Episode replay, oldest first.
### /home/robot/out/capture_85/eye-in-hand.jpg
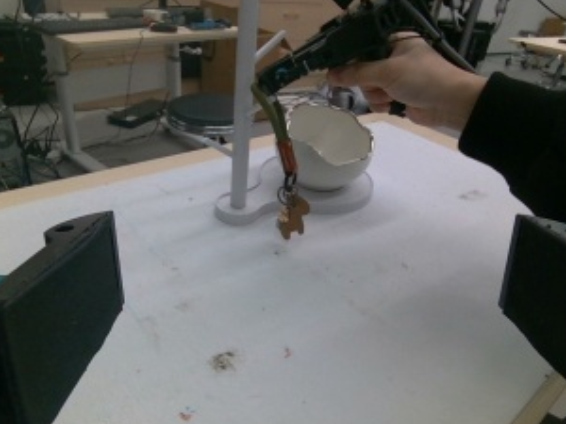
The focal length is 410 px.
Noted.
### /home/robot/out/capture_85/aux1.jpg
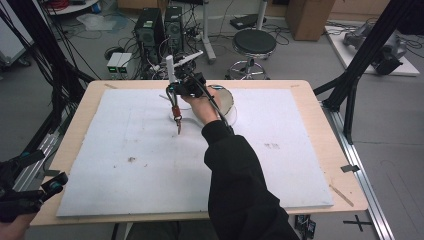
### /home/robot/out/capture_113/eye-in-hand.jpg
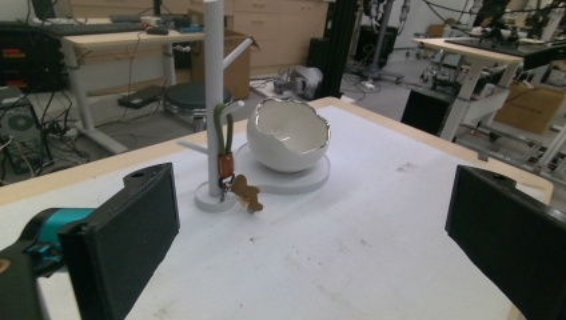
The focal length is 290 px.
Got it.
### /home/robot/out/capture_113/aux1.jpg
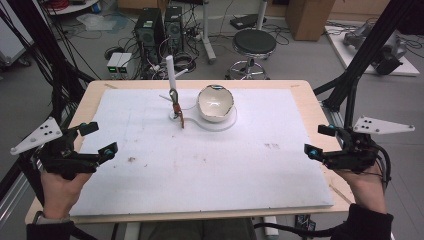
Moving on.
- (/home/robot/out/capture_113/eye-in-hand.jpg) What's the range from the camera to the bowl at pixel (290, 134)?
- 51.1 centimetres
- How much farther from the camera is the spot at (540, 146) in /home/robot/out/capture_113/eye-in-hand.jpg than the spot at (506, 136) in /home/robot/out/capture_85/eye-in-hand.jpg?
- 188.3 centimetres
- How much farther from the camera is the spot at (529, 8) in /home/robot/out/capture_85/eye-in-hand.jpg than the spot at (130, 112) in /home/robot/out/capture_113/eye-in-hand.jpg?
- 190.6 centimetres
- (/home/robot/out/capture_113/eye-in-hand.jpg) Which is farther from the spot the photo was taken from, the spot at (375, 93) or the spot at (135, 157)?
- the spot at (375, 93)
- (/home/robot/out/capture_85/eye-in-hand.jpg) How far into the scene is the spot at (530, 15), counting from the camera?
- 410.6 centimetres
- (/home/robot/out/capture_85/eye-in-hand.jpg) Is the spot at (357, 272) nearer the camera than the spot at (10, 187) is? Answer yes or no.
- yes
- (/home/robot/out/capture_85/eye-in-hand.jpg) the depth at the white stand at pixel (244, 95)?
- 44.3 centimetres
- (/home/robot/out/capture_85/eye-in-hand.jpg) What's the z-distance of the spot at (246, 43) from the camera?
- 41.7 centimetres
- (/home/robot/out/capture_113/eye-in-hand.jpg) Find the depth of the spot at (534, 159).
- 210.8 centimetres
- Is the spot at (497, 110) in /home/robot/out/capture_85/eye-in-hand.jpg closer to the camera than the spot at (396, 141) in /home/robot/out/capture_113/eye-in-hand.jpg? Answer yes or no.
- yes
